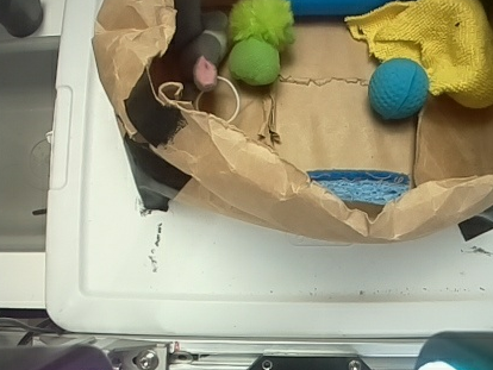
* **direct distance the yellow cloth near 441,31–the brown paper bag near 467,158 (inches):** 4
